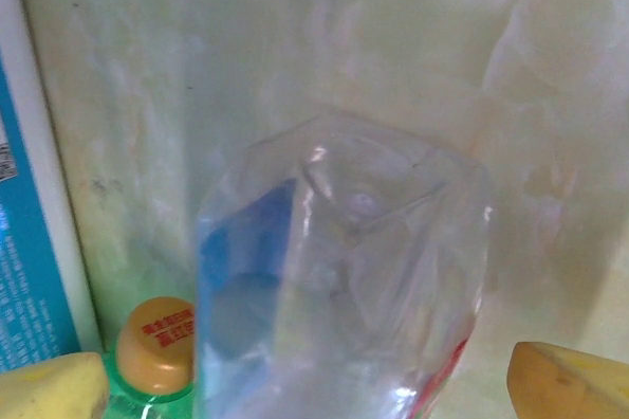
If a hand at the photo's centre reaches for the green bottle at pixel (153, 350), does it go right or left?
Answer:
left
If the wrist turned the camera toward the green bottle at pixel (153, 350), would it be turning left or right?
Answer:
left
